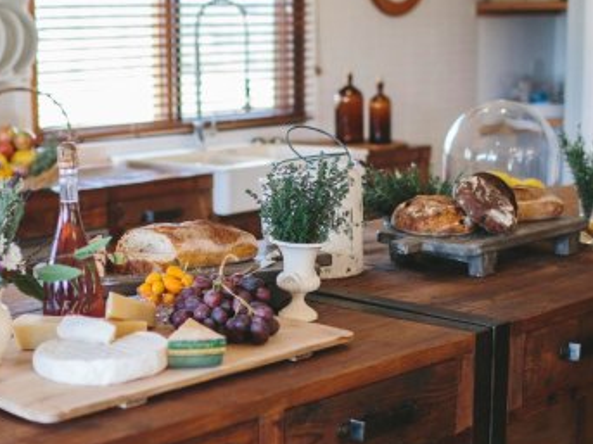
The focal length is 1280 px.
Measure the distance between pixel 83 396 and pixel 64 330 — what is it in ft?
0.84

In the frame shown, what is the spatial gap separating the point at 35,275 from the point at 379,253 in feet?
4.21

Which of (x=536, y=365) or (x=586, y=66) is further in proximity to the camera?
(x=586, y=66)

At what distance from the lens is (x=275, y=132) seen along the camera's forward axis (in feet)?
22.2

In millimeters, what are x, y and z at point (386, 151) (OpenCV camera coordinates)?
(450, -356, 6457)

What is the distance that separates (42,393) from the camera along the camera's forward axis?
205 cm

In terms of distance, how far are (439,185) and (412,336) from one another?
3.18ft

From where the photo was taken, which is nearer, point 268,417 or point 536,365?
point 268,417

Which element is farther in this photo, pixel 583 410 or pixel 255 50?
pixel 255 50

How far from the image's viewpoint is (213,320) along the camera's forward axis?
2.38m

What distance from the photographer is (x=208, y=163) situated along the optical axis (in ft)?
20.1

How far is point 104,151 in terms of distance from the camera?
589cm

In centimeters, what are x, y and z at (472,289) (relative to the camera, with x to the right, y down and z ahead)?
(41, 16, 301)

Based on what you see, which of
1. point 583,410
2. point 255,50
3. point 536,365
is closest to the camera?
point 536,365

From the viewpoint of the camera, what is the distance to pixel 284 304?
269cm

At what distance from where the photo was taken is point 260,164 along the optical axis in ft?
18.2

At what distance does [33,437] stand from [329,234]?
123 cm

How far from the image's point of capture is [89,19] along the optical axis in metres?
5.93

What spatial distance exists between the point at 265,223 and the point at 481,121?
1.43 meters

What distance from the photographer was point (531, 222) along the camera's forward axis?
3386 mm

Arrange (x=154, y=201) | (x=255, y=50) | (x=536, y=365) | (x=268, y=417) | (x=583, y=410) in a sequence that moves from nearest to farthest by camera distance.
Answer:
(x=268, y=417), (x=536, y=365), (x=583, y=410), (x=154, y=201), (x=255, y=50)

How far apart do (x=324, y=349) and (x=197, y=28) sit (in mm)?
4159

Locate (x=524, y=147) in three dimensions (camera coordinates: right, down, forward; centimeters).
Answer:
(73, -24, 412)
